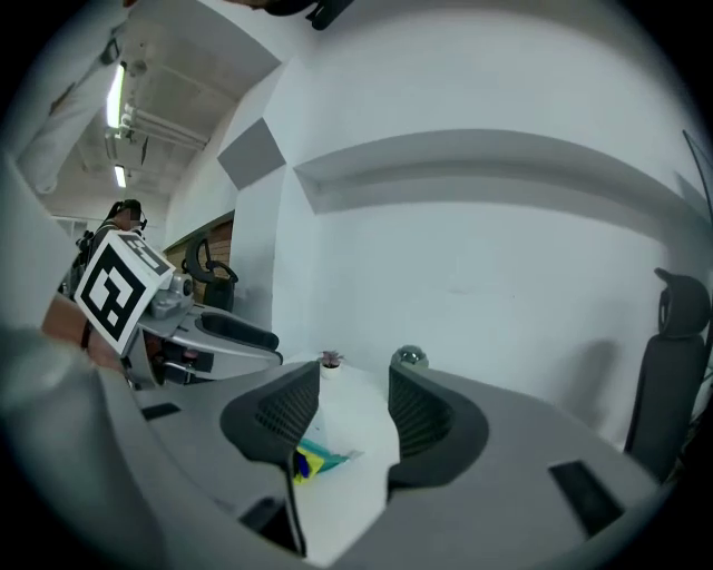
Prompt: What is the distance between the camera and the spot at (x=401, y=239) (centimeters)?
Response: About 55.2 centimetres.

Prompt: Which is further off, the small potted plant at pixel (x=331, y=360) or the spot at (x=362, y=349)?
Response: The spot at (x=362, y=349).

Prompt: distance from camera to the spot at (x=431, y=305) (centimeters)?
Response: About 51.1 centimetres.

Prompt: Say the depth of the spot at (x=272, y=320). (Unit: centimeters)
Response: About 56.3 centimetres.

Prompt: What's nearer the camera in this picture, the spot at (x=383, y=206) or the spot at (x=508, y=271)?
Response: The spot at (x=508, y=271).

